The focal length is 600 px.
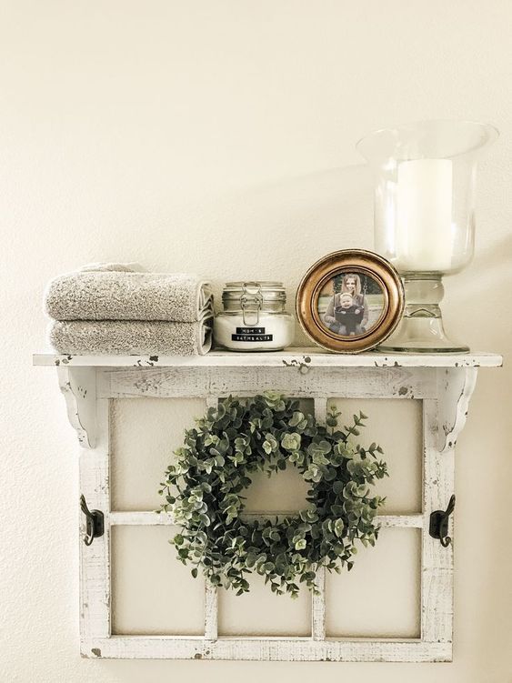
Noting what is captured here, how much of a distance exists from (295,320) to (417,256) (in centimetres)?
26

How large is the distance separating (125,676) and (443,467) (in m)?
0.70

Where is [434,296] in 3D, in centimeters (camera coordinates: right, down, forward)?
(29, -7, 97)

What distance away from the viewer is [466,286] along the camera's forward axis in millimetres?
1080

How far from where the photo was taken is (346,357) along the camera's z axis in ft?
3.00

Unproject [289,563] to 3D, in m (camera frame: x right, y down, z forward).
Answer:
(0.06, 0.37, 1.00)

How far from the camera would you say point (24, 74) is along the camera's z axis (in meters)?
1.10

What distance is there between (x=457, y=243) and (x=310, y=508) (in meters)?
0.49

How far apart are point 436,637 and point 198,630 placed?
0.43 meters

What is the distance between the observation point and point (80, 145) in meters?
1.10

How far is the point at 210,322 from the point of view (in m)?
1.00

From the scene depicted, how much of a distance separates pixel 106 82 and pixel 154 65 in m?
0.09

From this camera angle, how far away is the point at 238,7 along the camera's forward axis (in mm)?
1085

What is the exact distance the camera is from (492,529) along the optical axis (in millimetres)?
1095

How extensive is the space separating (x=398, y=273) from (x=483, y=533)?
517 millimetres

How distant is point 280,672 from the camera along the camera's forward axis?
3.62 ft

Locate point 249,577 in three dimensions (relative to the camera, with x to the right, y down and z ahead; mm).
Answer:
(-12, 429, 1094)

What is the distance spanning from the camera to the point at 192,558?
41.4 inches
